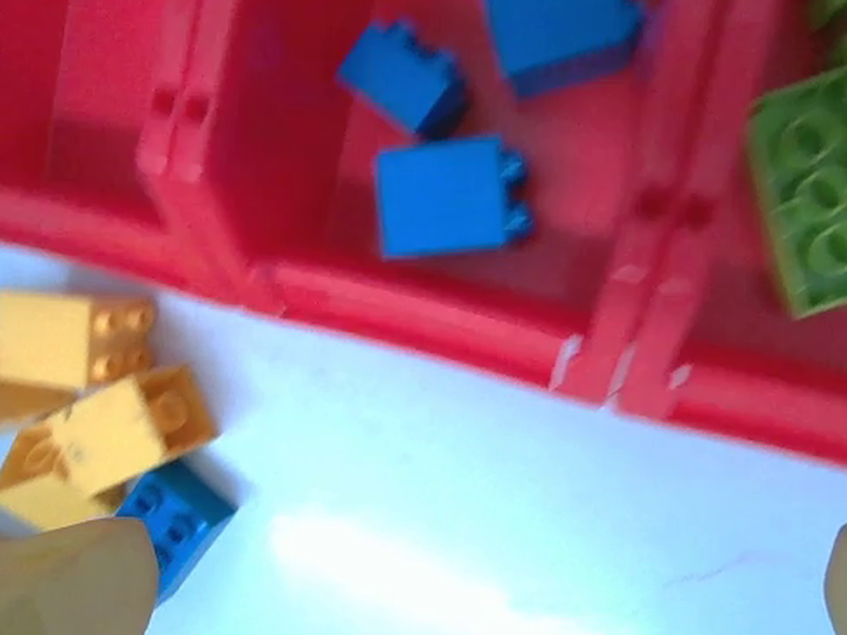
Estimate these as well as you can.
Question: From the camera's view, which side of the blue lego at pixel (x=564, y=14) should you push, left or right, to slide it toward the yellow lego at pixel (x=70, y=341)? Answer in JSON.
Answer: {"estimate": "right"}

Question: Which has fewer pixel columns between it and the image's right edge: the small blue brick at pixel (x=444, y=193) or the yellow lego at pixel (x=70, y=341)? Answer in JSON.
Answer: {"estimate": "the small blue brick"}

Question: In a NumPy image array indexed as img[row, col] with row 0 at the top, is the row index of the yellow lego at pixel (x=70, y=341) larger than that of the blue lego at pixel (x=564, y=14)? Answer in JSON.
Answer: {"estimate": "yes"}

